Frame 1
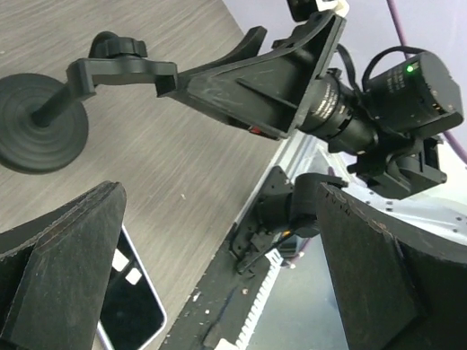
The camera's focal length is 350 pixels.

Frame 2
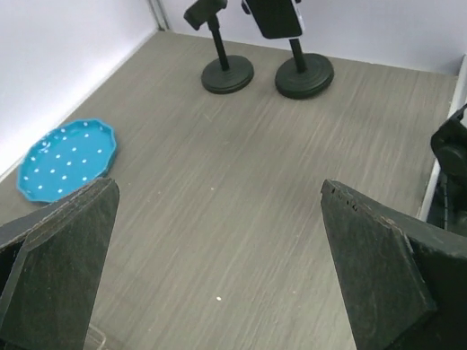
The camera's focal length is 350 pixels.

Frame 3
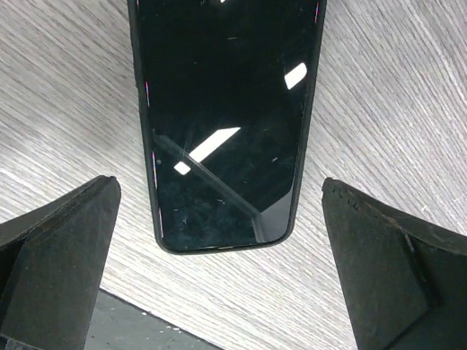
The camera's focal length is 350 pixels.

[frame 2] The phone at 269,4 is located 17.3 inches from the end effector's fingertips.
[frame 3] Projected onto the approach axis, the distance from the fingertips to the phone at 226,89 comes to 1.3 inches.
